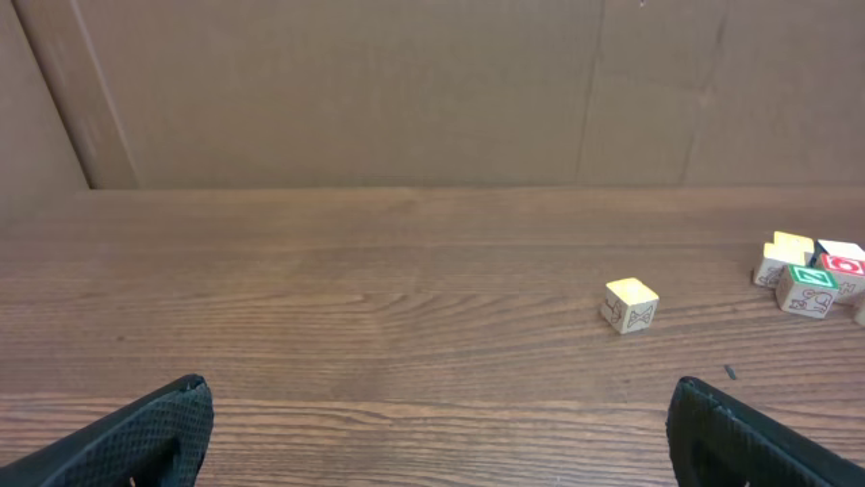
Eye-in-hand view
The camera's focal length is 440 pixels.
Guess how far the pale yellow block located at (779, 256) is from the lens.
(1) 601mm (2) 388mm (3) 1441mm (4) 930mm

(2)

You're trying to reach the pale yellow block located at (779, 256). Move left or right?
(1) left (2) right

(2)

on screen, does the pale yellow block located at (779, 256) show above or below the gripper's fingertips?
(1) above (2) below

(1)

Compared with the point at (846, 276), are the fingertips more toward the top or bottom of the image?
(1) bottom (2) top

(1)

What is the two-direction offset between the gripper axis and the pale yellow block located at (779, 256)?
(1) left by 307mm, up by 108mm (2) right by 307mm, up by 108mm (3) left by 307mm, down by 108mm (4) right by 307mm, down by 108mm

(4)

